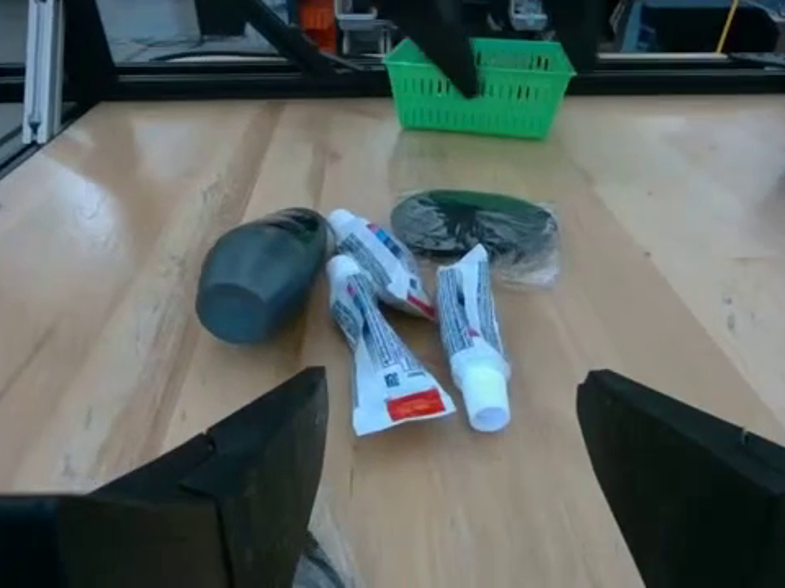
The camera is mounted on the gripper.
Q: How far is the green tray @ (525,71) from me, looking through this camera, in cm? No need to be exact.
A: 40cm
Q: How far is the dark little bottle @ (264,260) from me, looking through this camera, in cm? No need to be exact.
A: 22cm
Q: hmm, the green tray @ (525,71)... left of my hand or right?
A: right
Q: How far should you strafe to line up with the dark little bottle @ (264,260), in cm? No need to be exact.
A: left by 7cm
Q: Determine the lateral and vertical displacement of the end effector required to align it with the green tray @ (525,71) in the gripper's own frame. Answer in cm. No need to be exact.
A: right by 8cm; up by 8cm
